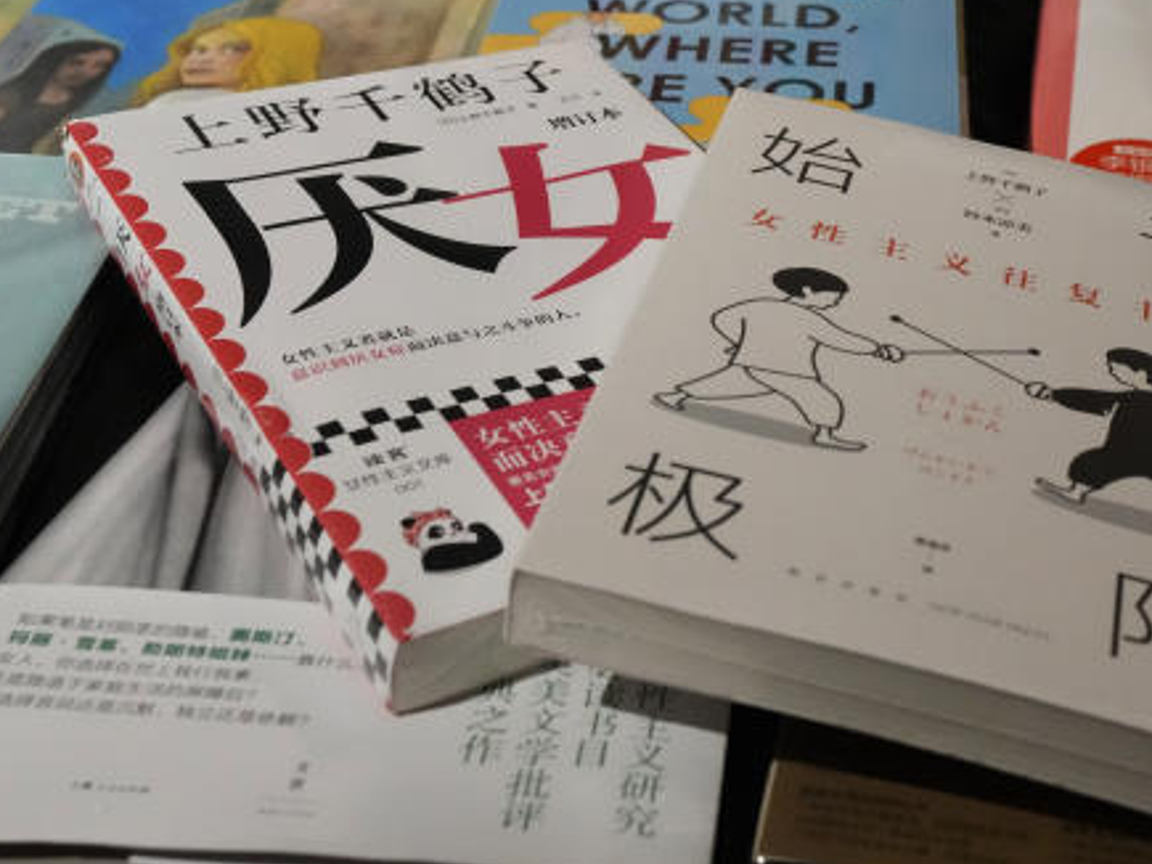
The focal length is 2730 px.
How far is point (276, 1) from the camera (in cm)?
77.0
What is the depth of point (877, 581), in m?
0.540
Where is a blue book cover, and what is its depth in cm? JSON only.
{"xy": [170, 3], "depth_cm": 77.0}
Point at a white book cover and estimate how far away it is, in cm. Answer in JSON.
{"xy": [960, 465], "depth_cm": 56.7}
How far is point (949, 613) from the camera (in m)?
0.535
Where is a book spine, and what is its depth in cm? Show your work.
Location: (242, 409)
Edges: (67, 128), (390, 690)
Apparent size = √((390 − 67)² + (690 − 128)²) = 648 px
True size ≈ 14.2 cm
Distance from the camera = focal length × true size ÷ apparent size = 2730 × 14.2 ÷ 648 = 59.8 cm
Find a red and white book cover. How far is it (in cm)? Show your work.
Location: (395, 311)
Edges: (374, 78), (432, 703)
Apparent size = √((432 − 374)² + (703 − 78)²) = 628 px
True size ≈ 14.4 cm
Distance from the camera = focal length × true size ÷ apparent size = 2730 × 14.4 ÷ 628 = 62.6 cm
